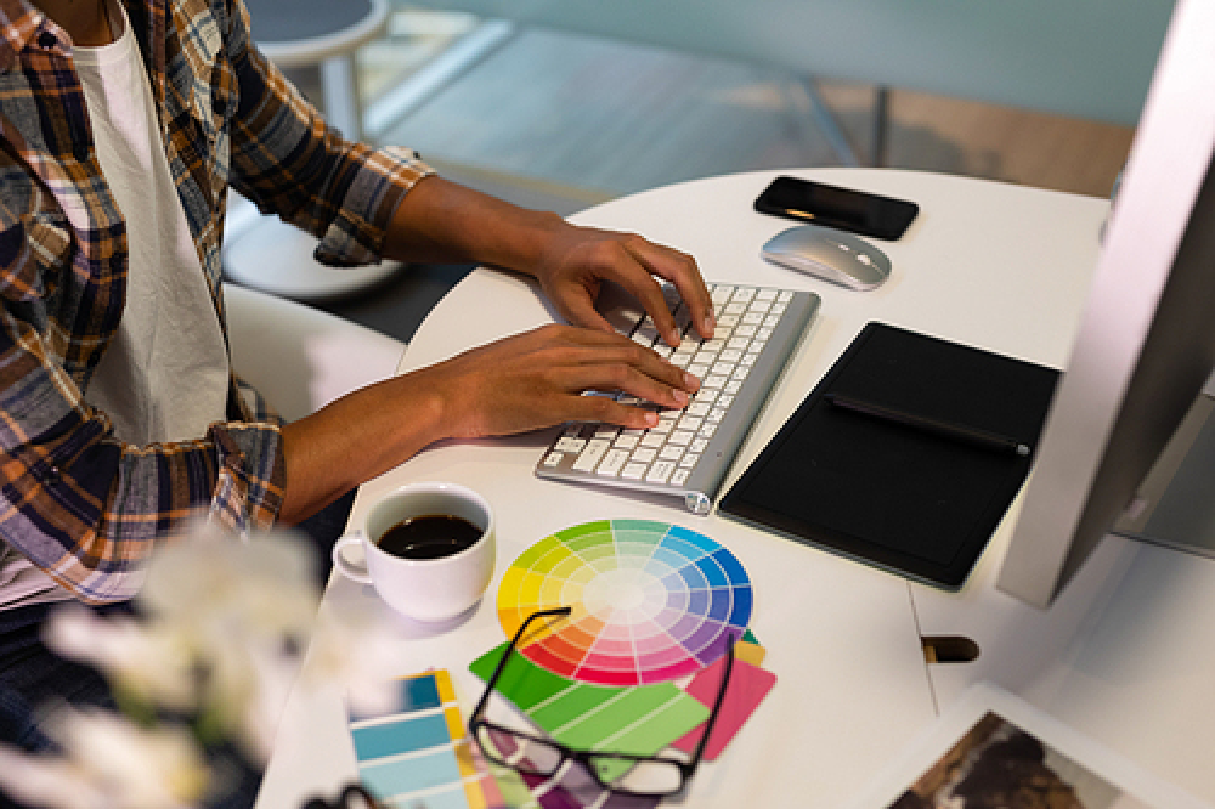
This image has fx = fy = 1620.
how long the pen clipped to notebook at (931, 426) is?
0.147 m
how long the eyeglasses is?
0.135 m
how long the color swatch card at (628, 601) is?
0.163 m
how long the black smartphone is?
0.142 m
